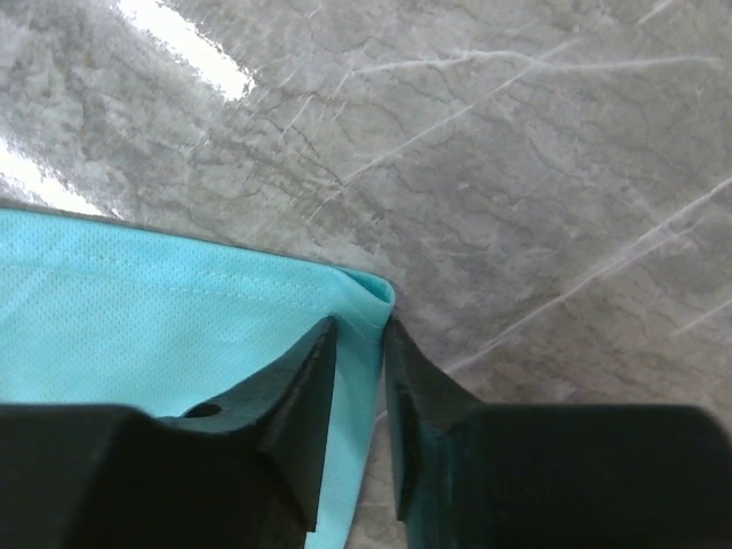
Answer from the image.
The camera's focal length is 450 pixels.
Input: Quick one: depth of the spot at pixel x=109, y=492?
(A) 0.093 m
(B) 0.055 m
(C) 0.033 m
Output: (C)
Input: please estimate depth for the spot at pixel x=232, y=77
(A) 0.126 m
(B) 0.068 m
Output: (A)
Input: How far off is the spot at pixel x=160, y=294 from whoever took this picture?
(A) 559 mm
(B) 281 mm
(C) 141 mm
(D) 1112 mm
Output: (C)
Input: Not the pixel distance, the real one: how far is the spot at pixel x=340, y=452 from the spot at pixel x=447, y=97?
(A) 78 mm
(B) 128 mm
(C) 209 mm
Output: (B)
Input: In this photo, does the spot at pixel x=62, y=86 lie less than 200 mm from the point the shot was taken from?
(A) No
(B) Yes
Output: (B)
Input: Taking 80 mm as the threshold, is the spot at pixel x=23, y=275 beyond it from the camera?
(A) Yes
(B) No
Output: (A)
